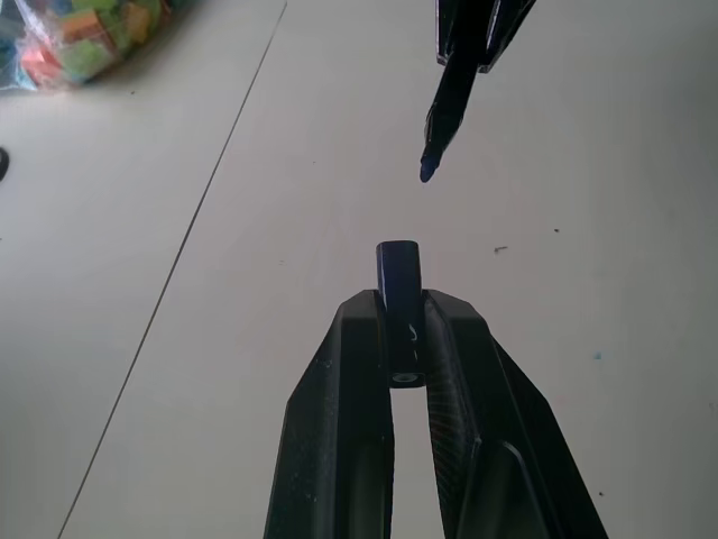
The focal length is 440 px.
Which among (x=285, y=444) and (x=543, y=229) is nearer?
(x=285, y=444)

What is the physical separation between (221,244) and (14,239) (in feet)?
0.521

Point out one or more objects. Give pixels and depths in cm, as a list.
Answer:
- cap (399,270): 10.1 cm

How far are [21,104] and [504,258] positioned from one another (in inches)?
17.76

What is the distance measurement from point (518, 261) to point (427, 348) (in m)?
0.119

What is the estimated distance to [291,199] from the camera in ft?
0.824

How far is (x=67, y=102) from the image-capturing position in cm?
38.3

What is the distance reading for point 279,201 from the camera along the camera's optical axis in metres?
0.252

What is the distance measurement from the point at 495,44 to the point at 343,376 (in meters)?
0.110

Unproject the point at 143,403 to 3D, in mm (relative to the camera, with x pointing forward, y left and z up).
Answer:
(198, 97, -60)

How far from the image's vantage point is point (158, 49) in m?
0.404

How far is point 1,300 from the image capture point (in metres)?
0.258

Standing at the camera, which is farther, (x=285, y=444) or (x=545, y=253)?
(x=545, y=253)

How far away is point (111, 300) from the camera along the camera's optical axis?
0.783ft

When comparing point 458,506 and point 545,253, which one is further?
point 545,253

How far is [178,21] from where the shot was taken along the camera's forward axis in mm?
432

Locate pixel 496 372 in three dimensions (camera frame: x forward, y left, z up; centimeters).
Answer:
(6.9, -2.2, -1.6)

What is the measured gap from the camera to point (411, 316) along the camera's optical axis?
0.095 m
